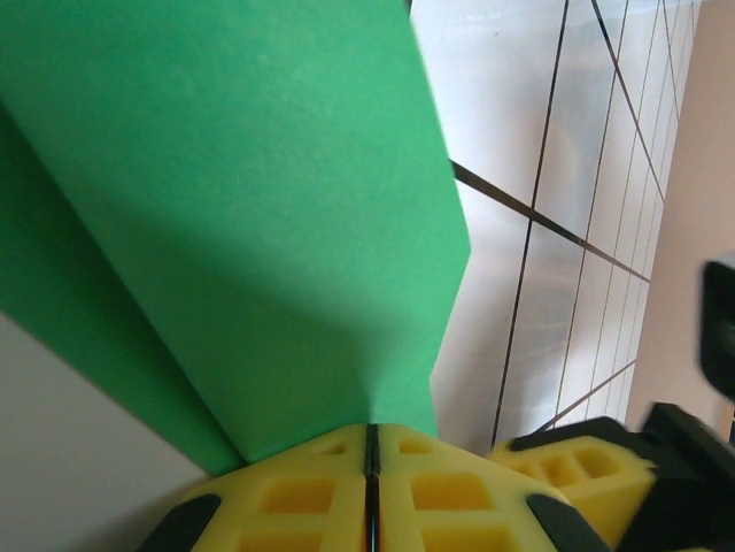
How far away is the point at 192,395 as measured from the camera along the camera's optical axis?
0.066m

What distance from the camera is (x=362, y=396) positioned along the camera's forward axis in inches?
3.40

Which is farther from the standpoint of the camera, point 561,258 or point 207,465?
point 561,258

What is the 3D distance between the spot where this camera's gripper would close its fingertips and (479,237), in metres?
0.072

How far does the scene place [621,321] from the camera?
1.354 feet

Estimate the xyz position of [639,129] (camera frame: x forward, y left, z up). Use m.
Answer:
(0.338, -0.206, 0.112)

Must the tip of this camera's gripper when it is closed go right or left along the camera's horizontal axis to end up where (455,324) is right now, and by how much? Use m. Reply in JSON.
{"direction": "right", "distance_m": 0.025}

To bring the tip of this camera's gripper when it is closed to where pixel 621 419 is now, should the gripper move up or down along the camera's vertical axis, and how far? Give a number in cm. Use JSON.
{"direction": "down", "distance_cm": 13.6}

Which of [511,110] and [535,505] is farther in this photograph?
[511,110]

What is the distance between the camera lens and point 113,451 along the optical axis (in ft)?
0.191

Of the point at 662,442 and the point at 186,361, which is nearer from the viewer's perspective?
the point at 186,361

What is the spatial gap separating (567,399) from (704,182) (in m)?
0.499

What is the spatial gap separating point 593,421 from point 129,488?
0.456 ft

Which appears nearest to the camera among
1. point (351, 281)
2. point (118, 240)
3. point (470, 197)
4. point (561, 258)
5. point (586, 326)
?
point (118, 240)

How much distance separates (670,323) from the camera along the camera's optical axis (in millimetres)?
609

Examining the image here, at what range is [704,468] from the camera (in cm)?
13.1

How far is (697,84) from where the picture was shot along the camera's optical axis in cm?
60.4

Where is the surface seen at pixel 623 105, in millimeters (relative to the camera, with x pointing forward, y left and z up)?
(279, -160, 107)

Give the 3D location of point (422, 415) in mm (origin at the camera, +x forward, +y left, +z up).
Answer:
(110, -14, -33)

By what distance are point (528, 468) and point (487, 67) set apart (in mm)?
117

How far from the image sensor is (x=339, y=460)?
7.4 centimetres

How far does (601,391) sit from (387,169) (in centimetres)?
38.1

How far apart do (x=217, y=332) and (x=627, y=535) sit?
0.454 ft

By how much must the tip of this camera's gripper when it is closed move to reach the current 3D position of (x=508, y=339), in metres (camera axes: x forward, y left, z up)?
(0.079, -0.053, 0.011)

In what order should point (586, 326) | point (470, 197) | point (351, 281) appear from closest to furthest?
point (351, 281) < point (470, 197) < point (586, 326)

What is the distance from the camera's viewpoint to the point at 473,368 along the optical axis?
0.150 meters
